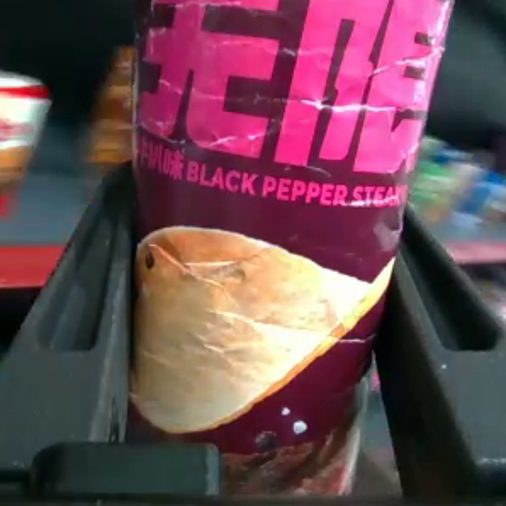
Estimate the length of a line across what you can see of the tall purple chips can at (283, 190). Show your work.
Real size ≈ 4.4 cm
Endpoints: (136, 185), (406, 195)
Size in pixels = √((406 − 136)² + (195 − 185)²) = 270 px
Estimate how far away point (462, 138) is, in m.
1.29
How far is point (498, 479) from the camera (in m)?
0.07
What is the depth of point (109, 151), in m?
0.70
